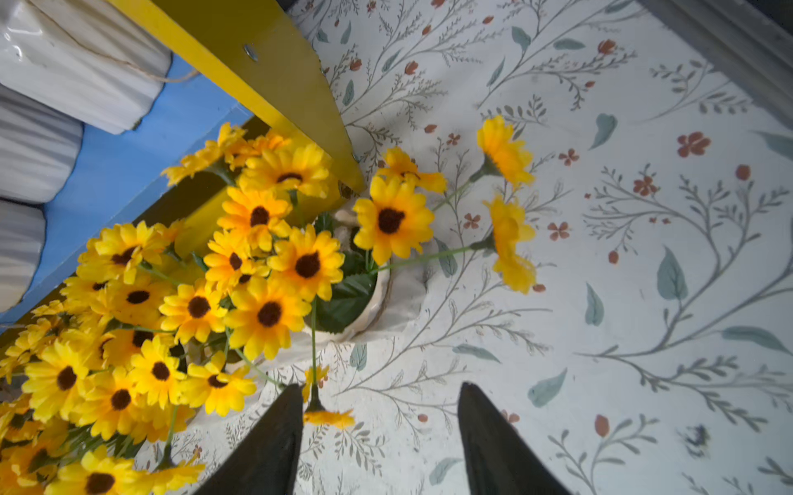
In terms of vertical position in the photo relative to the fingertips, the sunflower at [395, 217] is further up.
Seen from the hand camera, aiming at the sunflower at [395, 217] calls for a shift up.
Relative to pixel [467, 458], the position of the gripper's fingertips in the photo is higher.
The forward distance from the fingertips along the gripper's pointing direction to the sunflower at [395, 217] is 5.1 centimeters.
